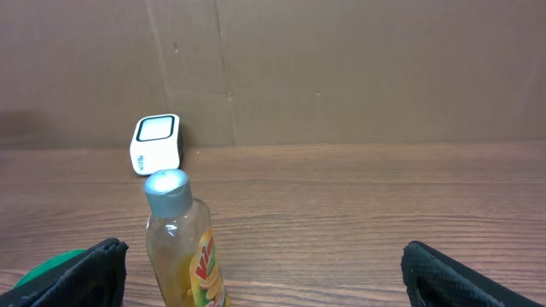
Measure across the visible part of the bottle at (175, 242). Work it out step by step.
Physical size ~ 5.0 cm
Edge pixels: (146, 249), (213, 234)
Apparent size = sqrt((213 - 146)**2 + (249 - 234)**2) = 69 px
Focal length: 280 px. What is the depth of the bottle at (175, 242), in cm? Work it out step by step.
Distance = focal length * physical size / apparent size = 280 * 5.0 / 69 = 20.3 cm
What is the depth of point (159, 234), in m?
0.200
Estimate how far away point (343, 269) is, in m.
0.313
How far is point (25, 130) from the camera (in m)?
0.724
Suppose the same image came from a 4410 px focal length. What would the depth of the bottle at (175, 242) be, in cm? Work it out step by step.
Distance = focal length * physical size / apparent size = 4410 * 5.0 / 69 = 319.6 cm
